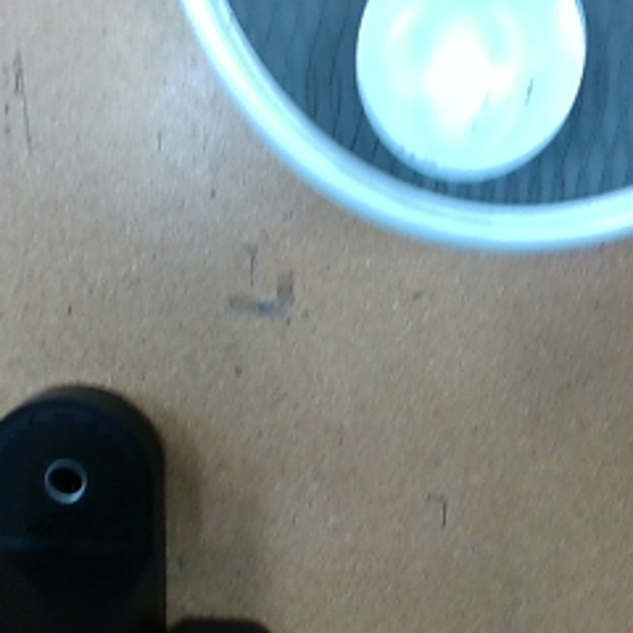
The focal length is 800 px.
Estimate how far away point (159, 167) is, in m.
0.526
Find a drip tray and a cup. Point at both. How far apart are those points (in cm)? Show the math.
Drip tray: pixel (301, 85), depth ≈ 34.1 cm
Cup: pixel (470, 80), depth ≈ 32.3 cm
Offset across the image ≈ 6.9 cm
Depth offset = 34.1 - 32.3 = 1.8 cm
Straight-line distance = sqrt(offset across the image^2 + depth offset^2) = sqrt(6.9^2 + 1.8^2) = 7.1 cm
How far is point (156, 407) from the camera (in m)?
0.564
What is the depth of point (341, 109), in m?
0.343
